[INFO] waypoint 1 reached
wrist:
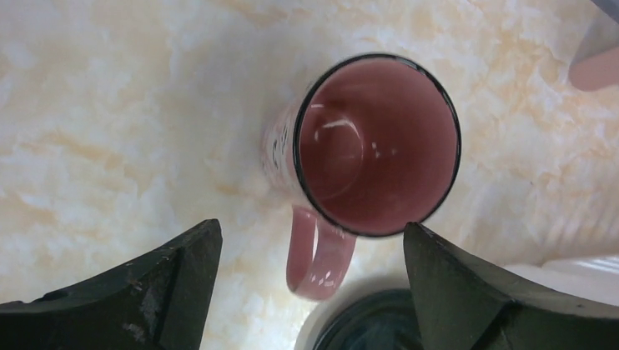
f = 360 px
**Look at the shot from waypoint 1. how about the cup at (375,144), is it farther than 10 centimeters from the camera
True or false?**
true

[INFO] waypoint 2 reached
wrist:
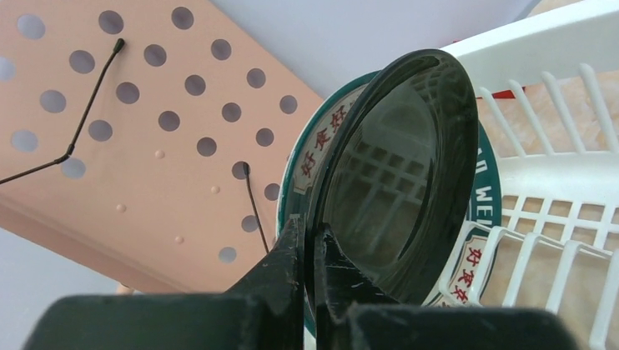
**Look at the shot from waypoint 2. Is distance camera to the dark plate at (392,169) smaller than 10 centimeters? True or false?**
false

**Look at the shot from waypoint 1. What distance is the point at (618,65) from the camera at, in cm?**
29.9 centimeters

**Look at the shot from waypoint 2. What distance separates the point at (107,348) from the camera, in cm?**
3.0 centimeters

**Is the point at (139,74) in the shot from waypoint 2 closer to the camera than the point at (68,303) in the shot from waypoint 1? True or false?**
false

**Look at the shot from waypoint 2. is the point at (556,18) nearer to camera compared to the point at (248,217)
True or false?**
true

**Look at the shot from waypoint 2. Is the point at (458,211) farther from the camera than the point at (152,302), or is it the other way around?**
the point at (458,211)

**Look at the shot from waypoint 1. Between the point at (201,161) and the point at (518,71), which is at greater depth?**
the point at (518,71)

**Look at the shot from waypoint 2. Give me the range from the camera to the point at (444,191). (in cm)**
21.0 centimeters

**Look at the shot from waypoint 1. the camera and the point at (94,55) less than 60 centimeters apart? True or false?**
true

